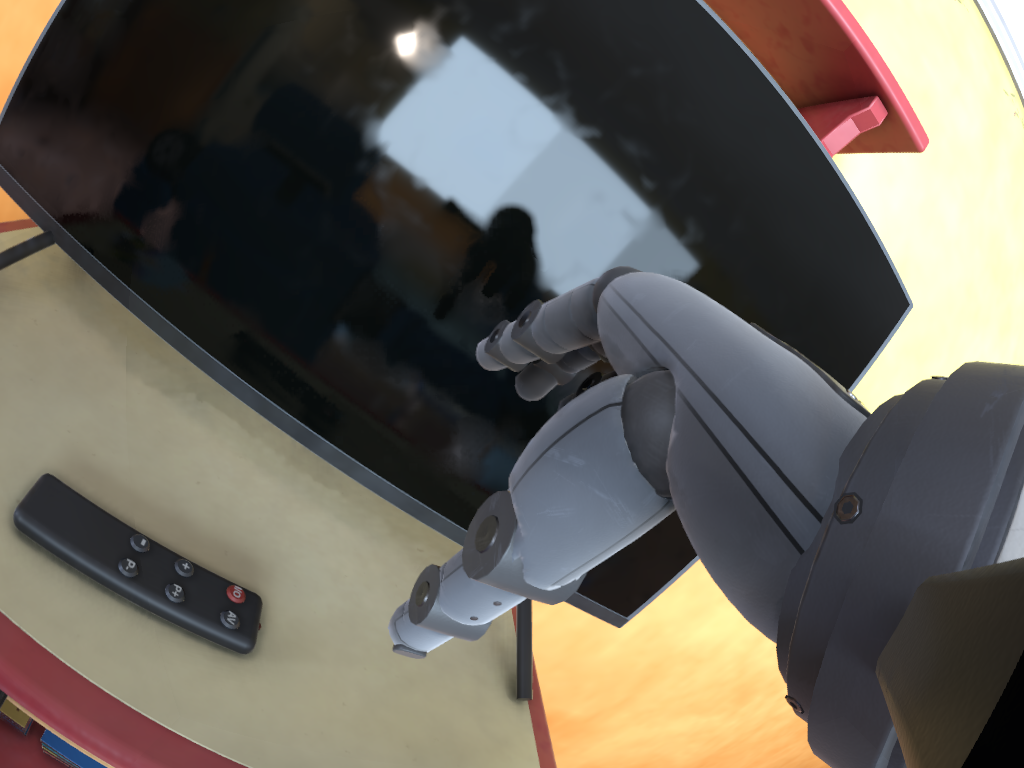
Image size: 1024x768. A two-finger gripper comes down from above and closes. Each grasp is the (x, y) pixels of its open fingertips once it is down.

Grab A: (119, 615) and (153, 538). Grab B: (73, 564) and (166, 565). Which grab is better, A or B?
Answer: A

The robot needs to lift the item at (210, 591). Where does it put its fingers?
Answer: [[108, 620], [176, 542]]

